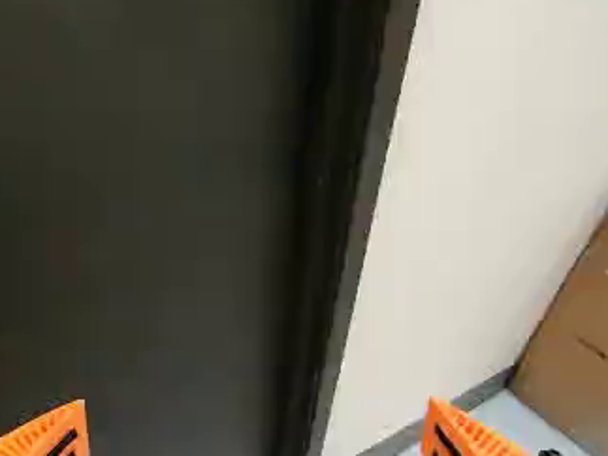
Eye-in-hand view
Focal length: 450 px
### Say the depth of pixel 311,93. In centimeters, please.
It's about 53.2cm away.

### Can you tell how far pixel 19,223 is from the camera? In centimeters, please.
Depth: 39.9cm.

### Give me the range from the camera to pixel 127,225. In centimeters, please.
The depth is 46.6cm.

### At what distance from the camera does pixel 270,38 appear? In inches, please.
Close to 18.8in.

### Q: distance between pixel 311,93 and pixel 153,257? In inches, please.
I'd say 10.0in.

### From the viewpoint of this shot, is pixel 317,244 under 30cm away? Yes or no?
no

